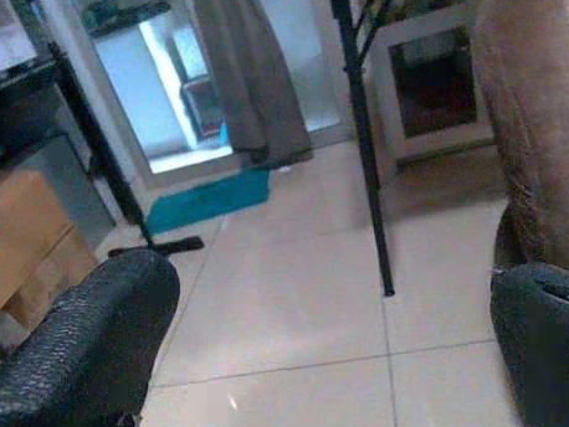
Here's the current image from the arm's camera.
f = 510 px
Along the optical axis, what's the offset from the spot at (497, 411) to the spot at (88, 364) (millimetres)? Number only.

-769

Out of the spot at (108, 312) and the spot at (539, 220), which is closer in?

spot at (108, 312)

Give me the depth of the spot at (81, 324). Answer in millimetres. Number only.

69

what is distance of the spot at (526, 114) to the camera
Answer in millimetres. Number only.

505

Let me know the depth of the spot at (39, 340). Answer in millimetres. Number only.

66

